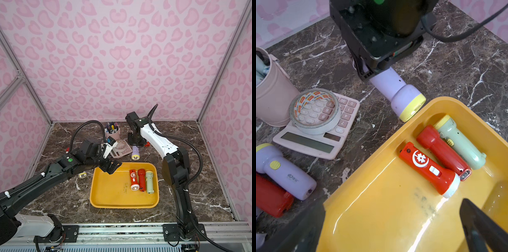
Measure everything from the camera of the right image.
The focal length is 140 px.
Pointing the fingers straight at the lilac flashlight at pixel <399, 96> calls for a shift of 0.010 m right and 0.033 m up.
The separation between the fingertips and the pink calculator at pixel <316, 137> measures 0.236 m.
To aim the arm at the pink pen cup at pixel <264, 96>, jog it 0.206 m left and 0.024 m up.
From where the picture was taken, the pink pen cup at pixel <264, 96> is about 0.228 m away.
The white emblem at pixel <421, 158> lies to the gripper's right.
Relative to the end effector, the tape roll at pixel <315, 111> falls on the left.
